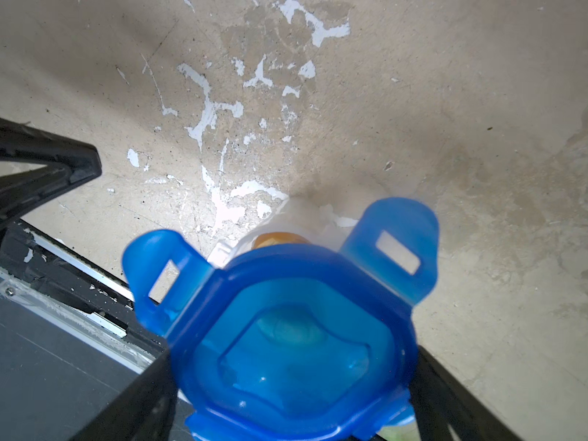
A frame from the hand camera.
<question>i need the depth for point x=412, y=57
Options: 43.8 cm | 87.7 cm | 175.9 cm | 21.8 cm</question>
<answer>21.8 cm</answer>
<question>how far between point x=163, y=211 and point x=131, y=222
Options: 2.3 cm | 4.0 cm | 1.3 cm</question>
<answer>4.0 cm</answer>
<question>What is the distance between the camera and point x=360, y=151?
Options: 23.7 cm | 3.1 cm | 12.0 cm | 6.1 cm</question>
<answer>23.7 cm</answer>
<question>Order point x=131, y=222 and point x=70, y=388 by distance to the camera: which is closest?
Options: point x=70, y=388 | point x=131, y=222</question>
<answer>point x=131, y=222</answer>
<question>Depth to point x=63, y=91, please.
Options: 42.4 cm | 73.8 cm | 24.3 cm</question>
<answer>24.3 cm</answer>
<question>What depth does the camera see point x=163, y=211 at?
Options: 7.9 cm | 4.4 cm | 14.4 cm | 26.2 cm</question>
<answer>26.2 cm</answer>
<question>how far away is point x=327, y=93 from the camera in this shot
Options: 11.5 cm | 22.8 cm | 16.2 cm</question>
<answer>22.8 cm</answer>
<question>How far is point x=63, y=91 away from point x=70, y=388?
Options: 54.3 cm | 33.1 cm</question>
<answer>33.1 cm</answer>
